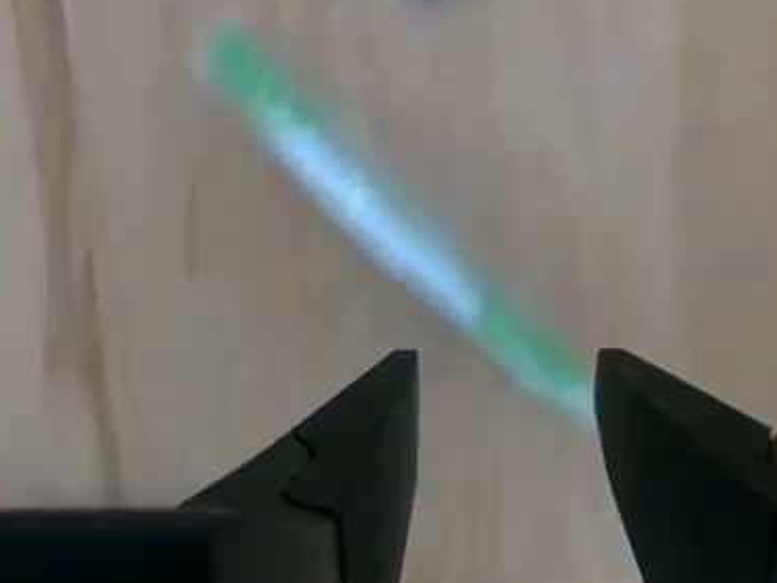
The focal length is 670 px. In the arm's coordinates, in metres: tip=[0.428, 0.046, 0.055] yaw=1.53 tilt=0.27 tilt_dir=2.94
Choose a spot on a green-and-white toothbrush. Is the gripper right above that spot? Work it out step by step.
Green-and-white toothbrush: at (396, 239)
Spot straight below the gripper: (480, 327)
Offset right in the picture ≈ -0.019 m
Offset up in the picture ≈ 0.020 m
Picture right, in the arm's axes = (cos(yaw), sin(yaw)) = (cos(1.53), sin(1.53)) = (0.041, 0.999)
Picture up, in the arm's axes = (-sin(yaw), cos(yaw)) = (-0.999, 0.041)
Move = offset right * picture right + offset up * picture up = -0.019 * (0.041, 0.999) + 0.020 * (-0.999, 0.041) = (-0.021, -0.018) m
New position = tip + move = (0.428, 0.046) + (-0.021, -0.018) = (0.407, 0.028) m
Length of the move = sqrt((-0.021)^2 + (-0.018)^2) = 0.028 m
Lined up (within 0.02 m)? 0.028 >= 0.02, so no
